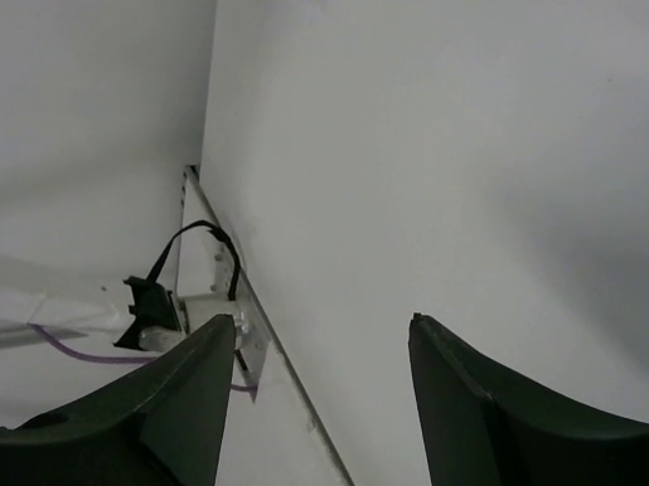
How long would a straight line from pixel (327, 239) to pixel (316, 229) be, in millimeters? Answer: about 22 mm
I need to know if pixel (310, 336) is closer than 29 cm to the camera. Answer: no
